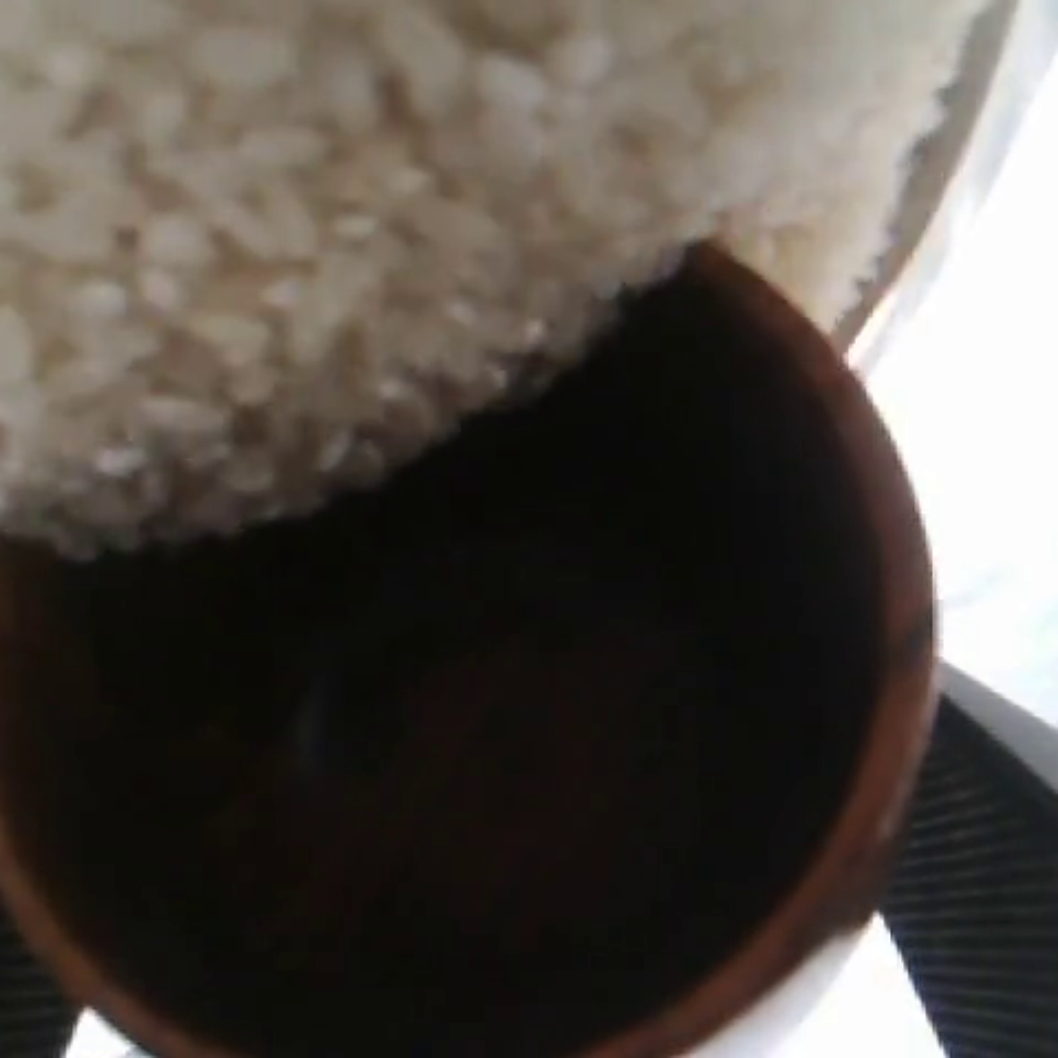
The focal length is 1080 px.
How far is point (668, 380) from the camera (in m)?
0.10
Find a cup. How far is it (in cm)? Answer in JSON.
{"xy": [516, 754], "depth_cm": 12.4}
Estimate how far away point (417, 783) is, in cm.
12.3
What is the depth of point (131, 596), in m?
0.10
